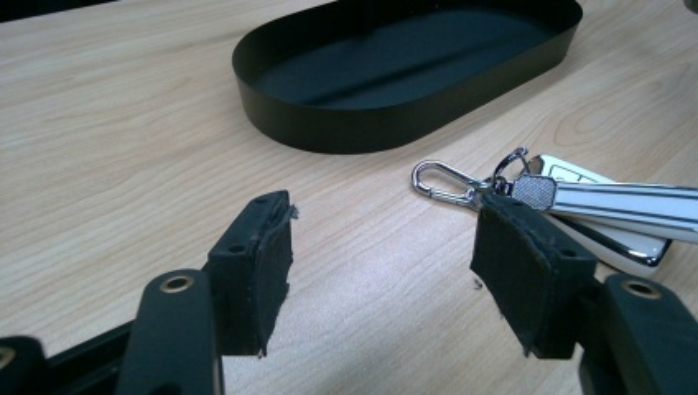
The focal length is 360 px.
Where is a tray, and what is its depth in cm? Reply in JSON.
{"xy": [362, 71], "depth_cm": 27.5}
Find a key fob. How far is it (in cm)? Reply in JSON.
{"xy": [629, 250], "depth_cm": 14.7}
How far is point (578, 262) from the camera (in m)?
0.07
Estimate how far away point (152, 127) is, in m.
0.23
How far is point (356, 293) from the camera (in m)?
0.15
